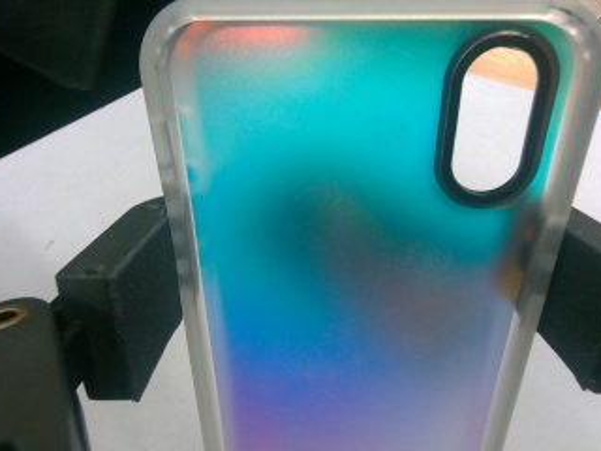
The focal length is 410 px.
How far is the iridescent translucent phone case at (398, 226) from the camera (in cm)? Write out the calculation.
Actual span: about 7.4 cm
Edge pixels: (173, 226), (564, 226)
Span in pixels = 564 - 173 = 391 px
Distance = focal length * actual span / span in pixels = 410 * 7.4 / 391 = 7.8 cm
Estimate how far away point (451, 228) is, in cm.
7.5
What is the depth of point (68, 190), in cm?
34.2
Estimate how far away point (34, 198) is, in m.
0.339
